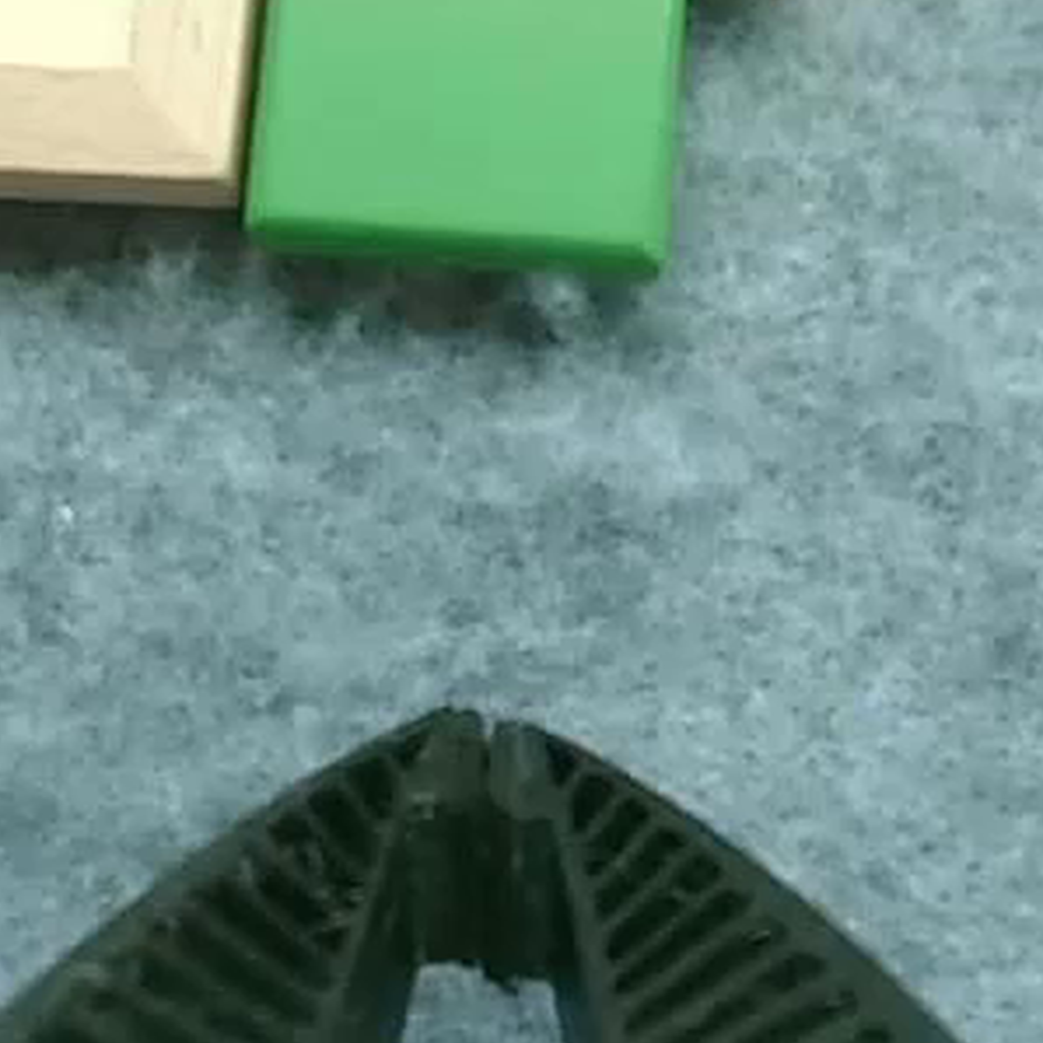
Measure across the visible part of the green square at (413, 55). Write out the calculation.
Actual span: about 3.5 cm
Opposite edges: (261, 44), (680, 75)
Span in the image = sqrt((680 - 261)^2 + (75 - 44)^2) = 420 px
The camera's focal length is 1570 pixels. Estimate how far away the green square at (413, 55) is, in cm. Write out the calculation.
Distance from the camera = focal length * actual span / span in the image = 1570 * 3.5 / 420 = 13.1 cm
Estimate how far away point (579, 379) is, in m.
0.140
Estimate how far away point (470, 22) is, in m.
0.133
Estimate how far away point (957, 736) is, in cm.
13.5
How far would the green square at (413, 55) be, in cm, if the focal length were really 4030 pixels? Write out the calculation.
Distance from the camera = focal length * actual span / span in the image = 4030 * 3.5 / 420 = 33.6 cm
